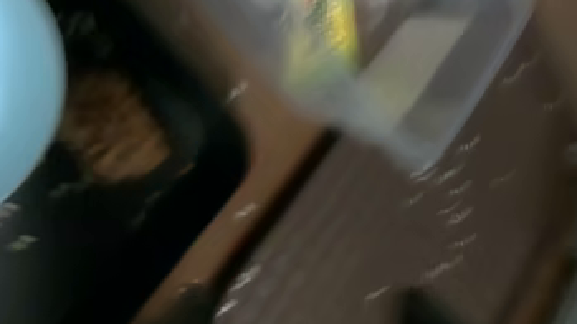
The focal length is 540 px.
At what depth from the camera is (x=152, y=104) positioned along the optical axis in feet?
0.926

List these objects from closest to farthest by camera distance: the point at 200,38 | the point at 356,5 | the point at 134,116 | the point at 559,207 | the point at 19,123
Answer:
1. the point at 19,123
2. the point at 134,116
3. the point at 200,38
4. the point at 356,5
5. the point at 559,207

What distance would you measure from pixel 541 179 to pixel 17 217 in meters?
0.468

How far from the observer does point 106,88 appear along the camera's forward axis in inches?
9.77

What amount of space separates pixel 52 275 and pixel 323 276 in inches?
7.03

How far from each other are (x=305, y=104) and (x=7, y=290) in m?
0.190

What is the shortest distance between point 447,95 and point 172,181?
15.9 cm

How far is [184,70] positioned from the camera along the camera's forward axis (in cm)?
26.9

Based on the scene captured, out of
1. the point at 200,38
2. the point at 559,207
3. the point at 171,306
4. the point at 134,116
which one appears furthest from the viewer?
the point at 559,207

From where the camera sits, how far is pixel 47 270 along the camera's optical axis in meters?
0.271

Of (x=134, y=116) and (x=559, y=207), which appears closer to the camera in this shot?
(x=134, y=116)

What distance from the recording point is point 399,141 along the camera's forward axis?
0.264 metres

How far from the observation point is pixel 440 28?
32.9cm

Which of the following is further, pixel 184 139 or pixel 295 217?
pixel 295 217

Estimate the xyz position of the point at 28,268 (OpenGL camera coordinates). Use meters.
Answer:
(-0.124, -0.051, -0.266)

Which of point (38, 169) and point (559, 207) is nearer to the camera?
point (38, 169)

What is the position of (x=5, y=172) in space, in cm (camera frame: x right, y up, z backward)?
(-11.4, -0.4, -22.2)

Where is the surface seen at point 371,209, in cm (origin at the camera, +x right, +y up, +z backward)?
(6.1, -3.4, -39.5)

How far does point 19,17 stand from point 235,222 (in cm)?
16.9

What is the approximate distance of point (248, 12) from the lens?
0.996 feet

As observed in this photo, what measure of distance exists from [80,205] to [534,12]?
42.0 cm

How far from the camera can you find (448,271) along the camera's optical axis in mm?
466

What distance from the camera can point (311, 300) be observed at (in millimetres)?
378
